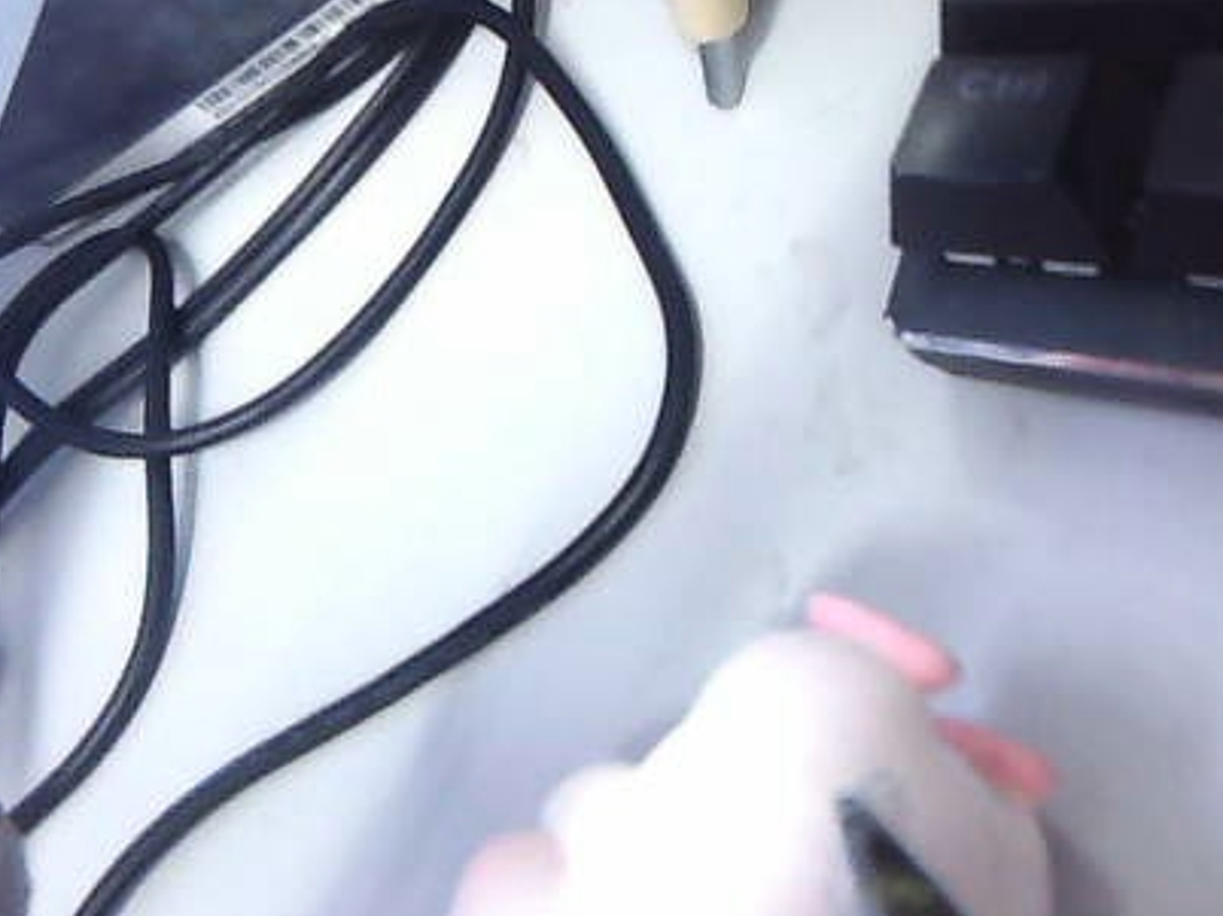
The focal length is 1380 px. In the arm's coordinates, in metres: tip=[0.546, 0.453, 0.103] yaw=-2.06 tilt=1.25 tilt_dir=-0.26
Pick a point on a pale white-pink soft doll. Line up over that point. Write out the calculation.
Pale white-pink soft doll: at (679, 881)
Spot straight below the gripper: (641, 900)
Error right in the image ≈ 0.004 m
Error up in the image ≈ 0.001 m
Image right, in the arm's axes = (cos(yaw), sin(yaw)) = (cos(-2.06), sin(-2.06)) = (-0.470, -0.883)
Image up, in the arm's axes = (-sin(yaw), cos(yaw)) = (0.883, -0.470)
Move = error right × image right + error up × image up = 0.004 × (-0.470, -0.883) + 0.001 × (0.883, -0.470) = (-0.001, -0.004) m
New position = tip + move = (0.546, 0.453) + (-0.001, -0.004) = (0.545, 0.449) m
Distance to move = √((-0.001)² + (-0.004)²) = 0.004 m
Lined up before moving (within 0.02 m)? 0.004 < 0.02, so yes
